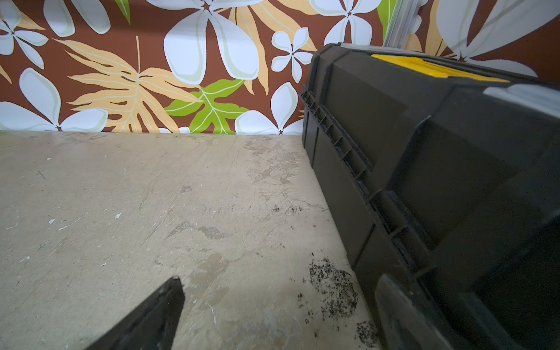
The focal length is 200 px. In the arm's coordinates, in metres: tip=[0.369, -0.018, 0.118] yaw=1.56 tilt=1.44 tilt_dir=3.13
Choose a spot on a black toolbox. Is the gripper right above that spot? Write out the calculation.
Black toolbox: pixel (432, 147)
Spot straight below the gripper: below the image
Error right in the image ≈ 0.088 m
Error up in the image ≈ 0.057 m
Image right, in the arm's axes = (cos(yaw), sin(yaw)) = (cos(1.56), sin(1.56)) = (0.011, 1.000)
Image up, in the arm's axes = (-sin(yaw), cos(yaw)) = (-1.000, 0.011)
Move = error right × image right + error up × image up = 0.088 × (0.011, 1.000) + 0.057 × (-1.000, 0.011) = (-0.056, 0.089) m
Target = tip + move = (0.369, -0.018) + (-0.056, 0.089) = (0.313, 0.071) m
Distance to move = √((-0.056)² + 0.089²) = 0.105 m
Lined up (within 0.02 m)? 0.105 ≥ 0.02, so no
